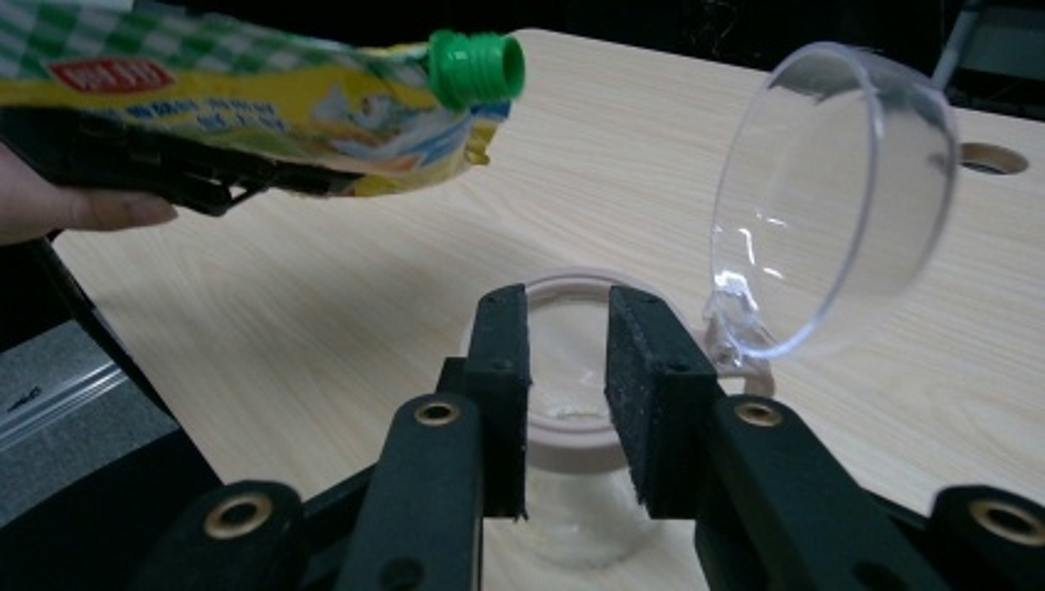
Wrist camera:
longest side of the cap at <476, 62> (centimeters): 2.4
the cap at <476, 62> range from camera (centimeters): 13.4
